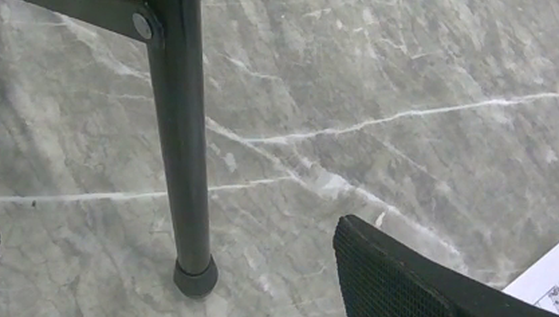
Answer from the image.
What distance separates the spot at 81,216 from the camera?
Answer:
24.4 cm
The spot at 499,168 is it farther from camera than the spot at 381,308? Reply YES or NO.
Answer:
YES
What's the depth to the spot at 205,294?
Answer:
26.0 cm
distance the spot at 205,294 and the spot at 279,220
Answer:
5.1 cm
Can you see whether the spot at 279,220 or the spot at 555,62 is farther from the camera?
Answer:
The spot at 555,62
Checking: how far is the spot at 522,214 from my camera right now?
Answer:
34.8 cm
